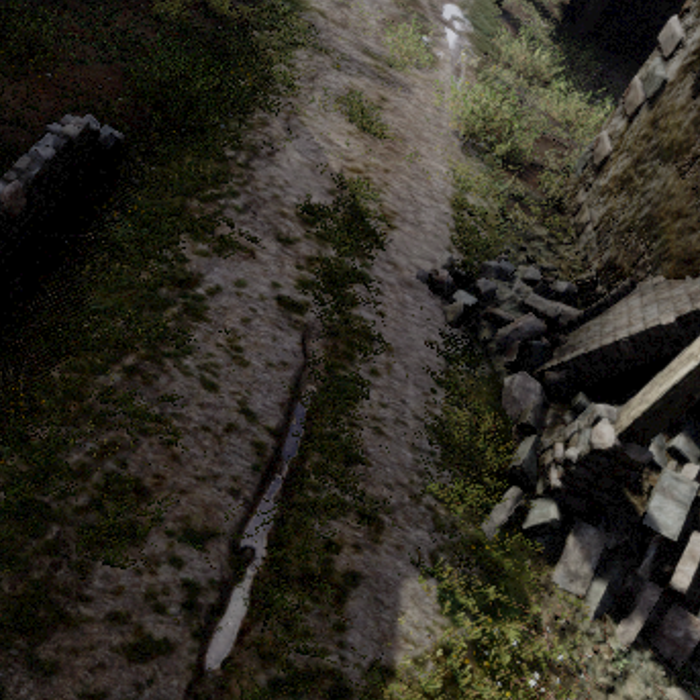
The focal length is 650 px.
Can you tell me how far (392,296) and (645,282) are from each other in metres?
3.46

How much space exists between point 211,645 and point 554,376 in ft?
16.9

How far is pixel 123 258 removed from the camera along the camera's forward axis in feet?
23.7

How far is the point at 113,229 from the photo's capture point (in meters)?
7.59

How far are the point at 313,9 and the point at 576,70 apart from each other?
7.88 meters

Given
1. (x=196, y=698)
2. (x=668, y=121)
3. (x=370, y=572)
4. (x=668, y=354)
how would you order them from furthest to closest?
(x=668, y=121) → (x=668, y=354) → (x=370, y=572) → (x=196, y=698)

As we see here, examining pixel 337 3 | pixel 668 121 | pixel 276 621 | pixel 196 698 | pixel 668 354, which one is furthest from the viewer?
pixel 337 3

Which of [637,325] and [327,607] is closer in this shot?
[327,607]

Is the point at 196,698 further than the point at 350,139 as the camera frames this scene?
No

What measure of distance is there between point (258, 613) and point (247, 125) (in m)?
7.38

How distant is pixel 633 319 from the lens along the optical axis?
785cm

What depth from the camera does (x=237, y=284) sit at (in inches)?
292

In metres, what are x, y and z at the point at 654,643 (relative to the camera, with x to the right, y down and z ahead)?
(2.94, 2.84, 5.85)

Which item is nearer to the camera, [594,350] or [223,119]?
[594,350]

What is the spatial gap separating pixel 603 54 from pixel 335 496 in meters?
18.3

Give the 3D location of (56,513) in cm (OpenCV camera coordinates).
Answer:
(-221, 125, 483)

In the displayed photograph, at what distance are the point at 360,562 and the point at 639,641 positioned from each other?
2895 millimetres

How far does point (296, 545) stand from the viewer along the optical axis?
5.23m

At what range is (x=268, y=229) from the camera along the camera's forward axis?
8.35 m

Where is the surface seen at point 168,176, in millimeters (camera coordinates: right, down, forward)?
(-2240, -2060, 8609)

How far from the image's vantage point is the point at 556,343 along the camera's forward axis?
8.40m

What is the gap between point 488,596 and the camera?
5535 millimetres

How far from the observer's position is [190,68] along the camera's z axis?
979cm
